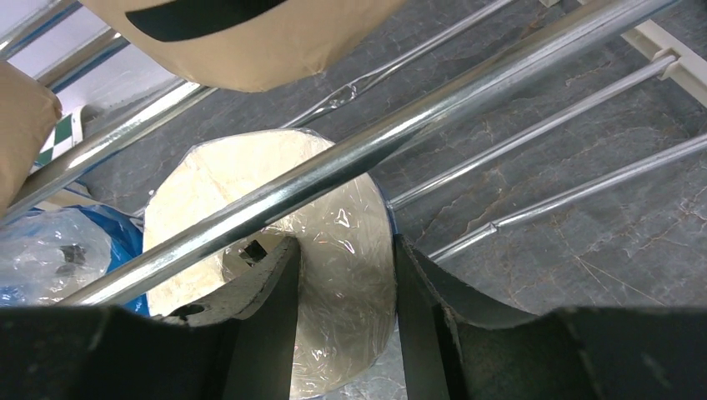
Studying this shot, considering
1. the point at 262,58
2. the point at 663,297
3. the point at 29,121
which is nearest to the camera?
the point at 262,58

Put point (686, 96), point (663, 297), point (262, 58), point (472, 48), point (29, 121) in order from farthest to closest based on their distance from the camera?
point (472, 48)
point (686, 96)
point (663, 297)
point (29, 121)
point (262, 58)

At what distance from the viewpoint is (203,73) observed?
9.4 cm

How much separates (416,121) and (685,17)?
0.31 m

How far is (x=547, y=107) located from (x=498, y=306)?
0.24 metres

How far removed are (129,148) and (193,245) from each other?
16.20 inches

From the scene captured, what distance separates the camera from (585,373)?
31 mm

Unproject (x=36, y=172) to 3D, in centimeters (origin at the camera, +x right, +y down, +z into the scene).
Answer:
(-11.5, -1.1, 13.0)

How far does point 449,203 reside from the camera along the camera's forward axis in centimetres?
27.1

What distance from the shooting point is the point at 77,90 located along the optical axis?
1.561ft

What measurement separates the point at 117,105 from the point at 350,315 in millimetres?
484

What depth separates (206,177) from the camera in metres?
0.14

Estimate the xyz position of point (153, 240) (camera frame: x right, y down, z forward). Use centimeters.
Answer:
(-7.9, 1.6, 14.3)

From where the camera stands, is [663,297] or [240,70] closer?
[240,70]

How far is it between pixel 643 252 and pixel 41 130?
0.31 meters

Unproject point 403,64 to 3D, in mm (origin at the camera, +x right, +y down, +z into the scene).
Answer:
(47, -126, 330)

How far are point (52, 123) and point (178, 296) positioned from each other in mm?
79

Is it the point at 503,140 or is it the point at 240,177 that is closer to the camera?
the point at 240,177

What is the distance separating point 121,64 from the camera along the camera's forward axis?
451 mm

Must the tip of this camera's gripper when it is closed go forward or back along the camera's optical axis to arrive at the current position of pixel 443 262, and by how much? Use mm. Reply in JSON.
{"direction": "forward", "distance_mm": 108}

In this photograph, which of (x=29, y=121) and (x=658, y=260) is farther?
(x=658, y=260)

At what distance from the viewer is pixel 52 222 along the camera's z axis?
16.4 cm

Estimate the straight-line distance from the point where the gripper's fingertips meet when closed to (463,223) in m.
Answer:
0.14

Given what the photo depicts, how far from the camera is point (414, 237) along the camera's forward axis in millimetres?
271

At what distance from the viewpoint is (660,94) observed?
0.25 metres

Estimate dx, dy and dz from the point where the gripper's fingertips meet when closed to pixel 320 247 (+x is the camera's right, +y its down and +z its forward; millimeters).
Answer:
(-11, 1, -6)

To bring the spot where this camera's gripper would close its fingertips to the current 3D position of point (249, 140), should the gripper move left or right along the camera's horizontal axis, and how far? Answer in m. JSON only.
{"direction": "left", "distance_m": 0.039}
